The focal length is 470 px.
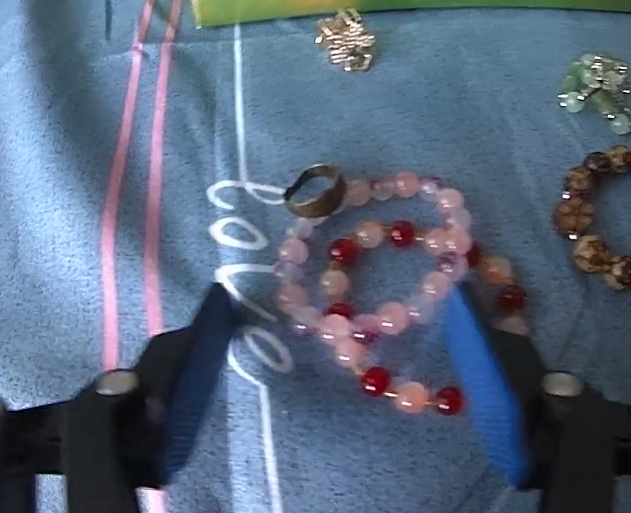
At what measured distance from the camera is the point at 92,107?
170 mm

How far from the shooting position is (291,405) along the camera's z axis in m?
0.119

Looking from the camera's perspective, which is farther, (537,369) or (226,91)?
(226,91)

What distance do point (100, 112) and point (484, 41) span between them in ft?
0.540

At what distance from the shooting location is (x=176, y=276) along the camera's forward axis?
0.451 ft

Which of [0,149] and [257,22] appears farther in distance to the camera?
[257,22]

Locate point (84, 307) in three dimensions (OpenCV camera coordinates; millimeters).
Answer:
(-70, 18, 132)

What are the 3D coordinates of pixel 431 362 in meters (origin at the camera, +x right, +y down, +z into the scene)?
(0.031, 0.029, 0.123)

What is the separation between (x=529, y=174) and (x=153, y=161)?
0.131 m

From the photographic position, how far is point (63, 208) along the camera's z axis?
0.487 ft

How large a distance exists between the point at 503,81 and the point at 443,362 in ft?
0.381

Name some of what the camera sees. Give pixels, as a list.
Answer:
- dull brass band ring (315, 190)

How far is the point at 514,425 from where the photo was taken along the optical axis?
0.073m

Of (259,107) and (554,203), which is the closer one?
(554,203)

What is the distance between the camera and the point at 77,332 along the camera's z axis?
12.9cm

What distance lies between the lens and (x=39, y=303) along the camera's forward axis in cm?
13.3

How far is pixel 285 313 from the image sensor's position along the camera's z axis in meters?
0.131

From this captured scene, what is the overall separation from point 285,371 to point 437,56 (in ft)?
0.444
